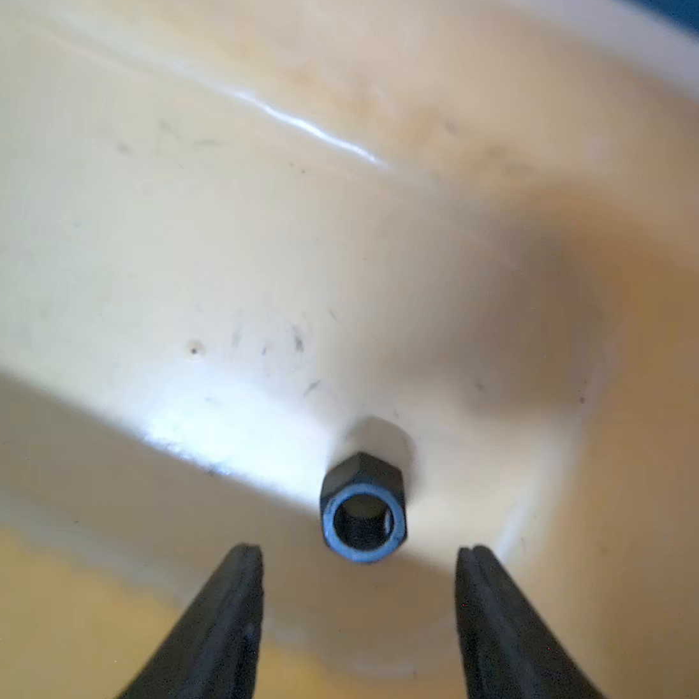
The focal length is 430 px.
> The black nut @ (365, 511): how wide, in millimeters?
24
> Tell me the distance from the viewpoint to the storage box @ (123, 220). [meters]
0.122
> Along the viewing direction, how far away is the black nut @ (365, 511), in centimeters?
12.9
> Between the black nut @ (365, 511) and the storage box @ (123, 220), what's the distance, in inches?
4.2
